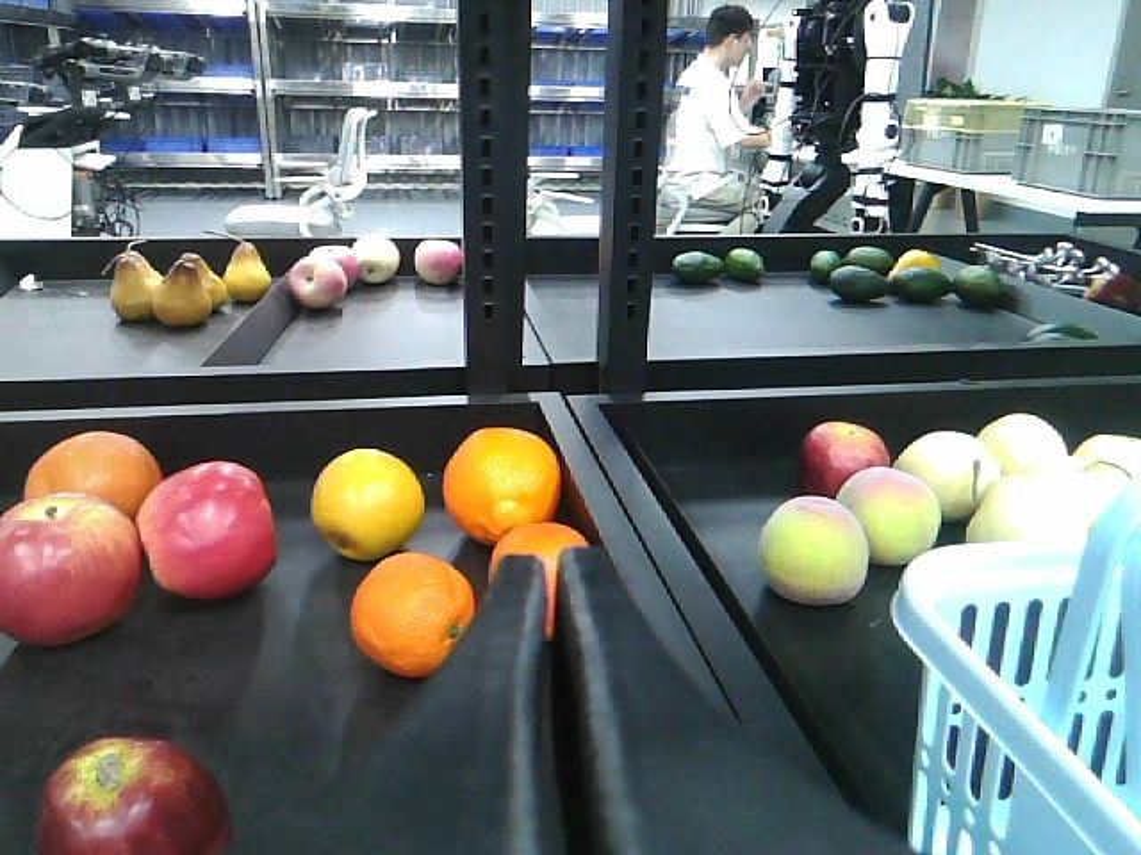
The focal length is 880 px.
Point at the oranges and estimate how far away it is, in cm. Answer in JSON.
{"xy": [501, 483], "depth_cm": 65.7}
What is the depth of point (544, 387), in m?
0.92
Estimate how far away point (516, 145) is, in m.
0.78
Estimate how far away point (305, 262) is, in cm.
132.5
